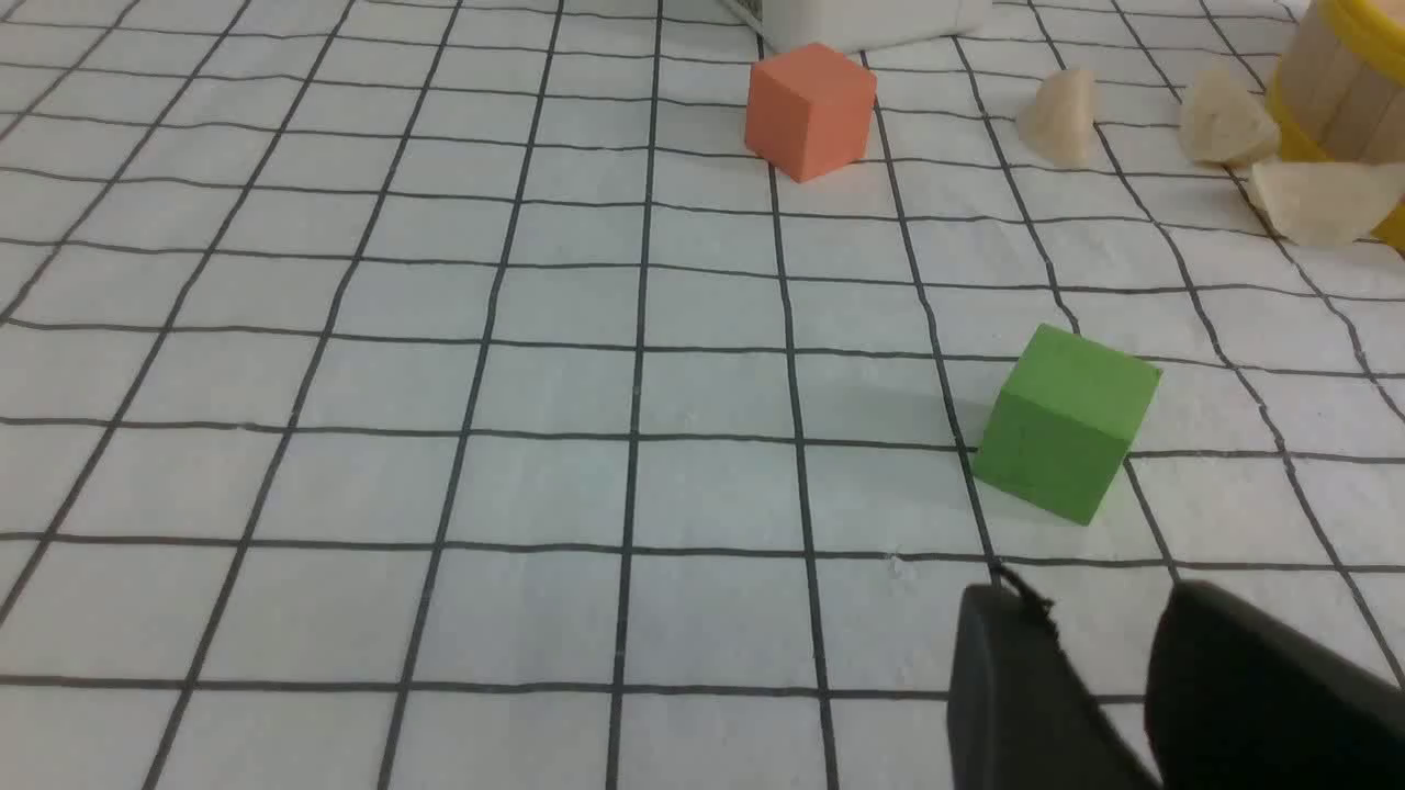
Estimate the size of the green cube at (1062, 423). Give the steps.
Actual size ≈ 4.8 cm
Edges: (1028, 502), (1098, 344)
Size in the image = √((1098 − 1028)² + (502 − 344)²) = 173 px
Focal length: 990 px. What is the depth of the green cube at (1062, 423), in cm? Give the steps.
Distance = focal length × actual size / size in the image = 990 × 4.8 / 173 = 27.5 cm
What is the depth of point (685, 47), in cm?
47.3
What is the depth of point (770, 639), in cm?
24.7
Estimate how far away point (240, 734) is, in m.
0.22
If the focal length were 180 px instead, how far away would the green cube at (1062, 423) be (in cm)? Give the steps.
Distance = focal length × actual size / size in the image = 180 × 4.8 / 173 = 5.0 cm
